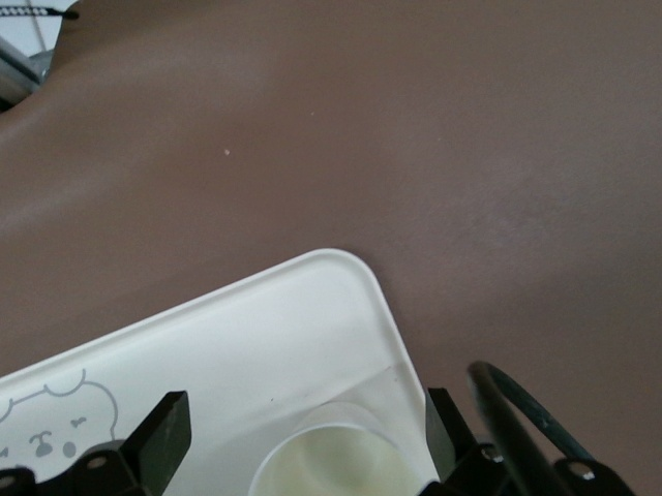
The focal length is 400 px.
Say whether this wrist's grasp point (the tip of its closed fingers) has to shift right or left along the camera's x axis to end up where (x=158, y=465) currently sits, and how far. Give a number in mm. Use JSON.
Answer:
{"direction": "left", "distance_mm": 43}

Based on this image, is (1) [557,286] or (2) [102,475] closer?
(2) [102,475]

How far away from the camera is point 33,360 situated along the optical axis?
26.2 centimetres

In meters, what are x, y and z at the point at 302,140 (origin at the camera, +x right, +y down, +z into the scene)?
(-0.021, -0.075, 0.275)

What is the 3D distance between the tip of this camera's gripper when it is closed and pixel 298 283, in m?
0.102

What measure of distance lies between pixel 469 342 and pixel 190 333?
7.00 inches

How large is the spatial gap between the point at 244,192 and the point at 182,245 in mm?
55

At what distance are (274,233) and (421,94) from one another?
0.139 metres

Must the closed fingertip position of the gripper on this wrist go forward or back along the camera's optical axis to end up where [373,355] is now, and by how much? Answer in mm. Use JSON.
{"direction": "forward", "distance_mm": 86}

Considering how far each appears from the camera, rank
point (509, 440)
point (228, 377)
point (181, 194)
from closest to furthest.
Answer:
point (509, 440), point (228, 377), point (181, 194)

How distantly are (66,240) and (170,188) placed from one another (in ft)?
0.260

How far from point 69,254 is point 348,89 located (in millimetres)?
222

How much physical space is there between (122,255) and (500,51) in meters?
0.296

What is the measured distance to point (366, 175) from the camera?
270mm

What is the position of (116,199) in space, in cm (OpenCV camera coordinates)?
(-15.0, -3.4, 27.4)

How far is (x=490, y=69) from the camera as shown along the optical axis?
0.276 m

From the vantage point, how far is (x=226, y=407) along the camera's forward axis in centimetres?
25.0

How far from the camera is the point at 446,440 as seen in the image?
0.119 meters

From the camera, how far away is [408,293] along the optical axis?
0.845 feet

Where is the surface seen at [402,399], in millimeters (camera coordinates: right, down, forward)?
(43, 92, 245)

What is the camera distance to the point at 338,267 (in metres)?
0.257

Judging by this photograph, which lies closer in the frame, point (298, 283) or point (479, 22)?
point (298, 283)

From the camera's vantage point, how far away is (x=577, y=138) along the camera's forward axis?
0.267 m

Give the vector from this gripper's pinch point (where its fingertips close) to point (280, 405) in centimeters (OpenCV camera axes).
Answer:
(-2.2, 3.8, 8.5)

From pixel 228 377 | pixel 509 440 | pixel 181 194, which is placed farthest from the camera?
pixel 181 194

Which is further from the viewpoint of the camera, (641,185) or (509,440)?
(641,185)

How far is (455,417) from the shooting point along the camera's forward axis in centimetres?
12.4
